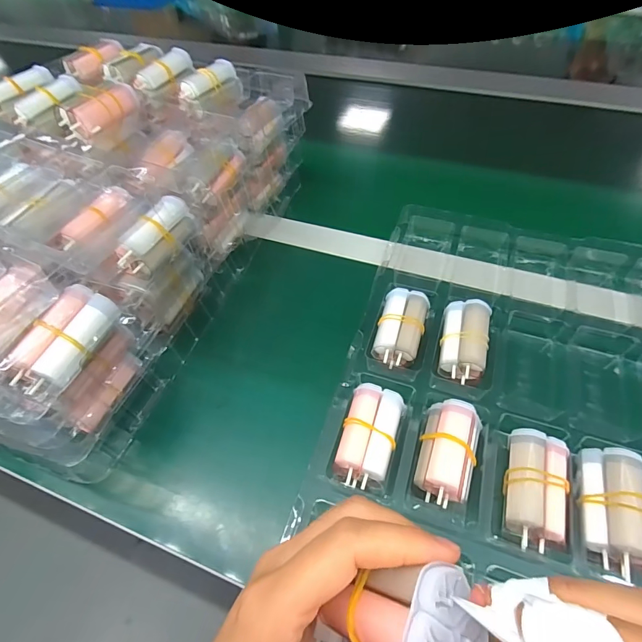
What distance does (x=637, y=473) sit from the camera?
0.789 feet

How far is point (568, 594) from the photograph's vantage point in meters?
0.122

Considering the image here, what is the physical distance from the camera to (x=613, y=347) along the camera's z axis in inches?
12.89

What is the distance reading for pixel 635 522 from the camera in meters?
0.226

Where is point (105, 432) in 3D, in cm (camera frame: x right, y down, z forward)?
(-16.4, 8.5, 29.3)

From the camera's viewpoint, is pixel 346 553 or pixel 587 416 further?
pixel 587 416

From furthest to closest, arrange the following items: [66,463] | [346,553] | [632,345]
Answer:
[632,345] → [66,463] → [346,553]

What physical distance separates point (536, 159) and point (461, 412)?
145.0 centimetres

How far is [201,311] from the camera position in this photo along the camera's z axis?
1.179 feet

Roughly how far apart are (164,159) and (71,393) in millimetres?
219

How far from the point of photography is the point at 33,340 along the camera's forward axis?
22.8 centimetres

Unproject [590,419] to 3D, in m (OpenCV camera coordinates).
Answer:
(0.204, 0.074, 0.295)

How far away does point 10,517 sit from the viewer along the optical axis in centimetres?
91.4

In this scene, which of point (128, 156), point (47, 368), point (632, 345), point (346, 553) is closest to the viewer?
point (346, 553)

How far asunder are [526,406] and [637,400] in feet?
0.280

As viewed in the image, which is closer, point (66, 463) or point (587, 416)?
point (66, 463)

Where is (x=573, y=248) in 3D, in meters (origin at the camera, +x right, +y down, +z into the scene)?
(0.237, -0.069, 0.368)

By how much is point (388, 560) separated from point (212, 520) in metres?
0.162

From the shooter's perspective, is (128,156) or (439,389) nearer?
(439,389)

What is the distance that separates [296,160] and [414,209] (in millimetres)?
154

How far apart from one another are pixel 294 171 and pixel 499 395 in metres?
0.338

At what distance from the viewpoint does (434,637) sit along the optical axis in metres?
0.130

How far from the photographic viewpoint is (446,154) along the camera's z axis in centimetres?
154.1
